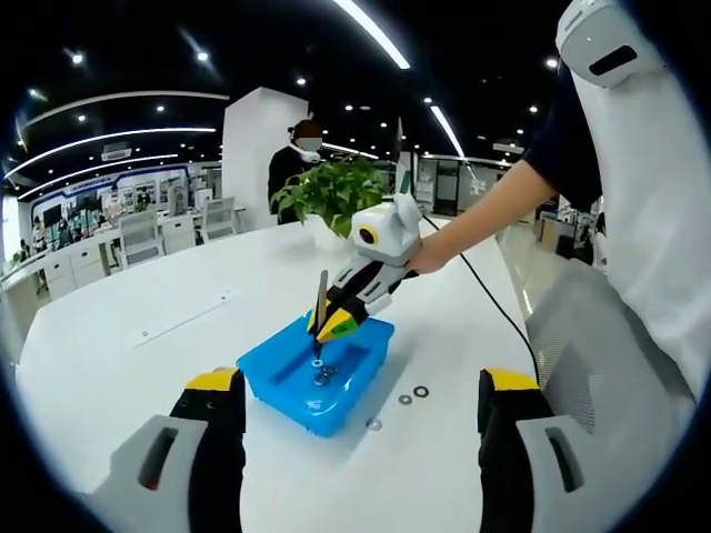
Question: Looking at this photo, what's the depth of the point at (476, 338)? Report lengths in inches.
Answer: It's 13.5 in away.

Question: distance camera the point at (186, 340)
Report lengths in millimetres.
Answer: 299 mm.

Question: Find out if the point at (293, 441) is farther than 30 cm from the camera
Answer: no

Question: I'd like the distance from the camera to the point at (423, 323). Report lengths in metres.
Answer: It's roughly 0.390 m from the lens.

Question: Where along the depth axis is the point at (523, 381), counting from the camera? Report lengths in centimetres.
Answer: It's roughly 7.6 cm from the lens.

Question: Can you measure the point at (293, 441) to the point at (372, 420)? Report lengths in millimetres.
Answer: It comes to 85 mm.

